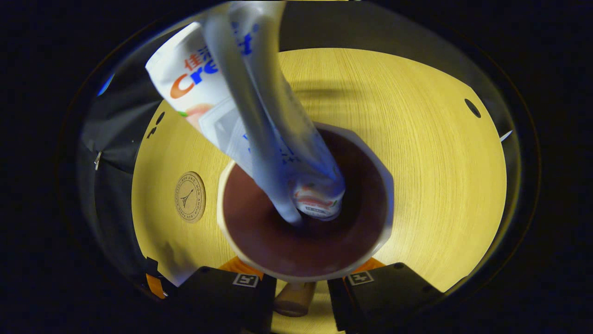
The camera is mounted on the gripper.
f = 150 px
is the camera less than 40 centimetres away from the spot at pixel column 212, row 157
Write 1 for yes and 0 for no.
Answer:
1
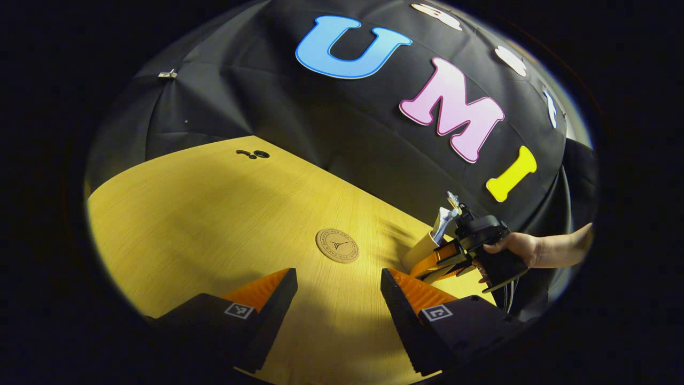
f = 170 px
is the camera less than 10 centimetres away from the spot at pixel column 204, row 225
Write 1 for yes and 0 for no.
Answer:
0
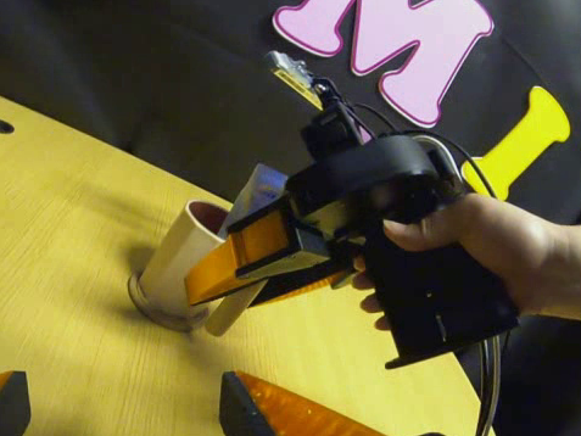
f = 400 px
is the camera less than 82 centimetres away from the beige cup at column 178, row 251
Write 1 for yes and 0 for no.
Answer:
1
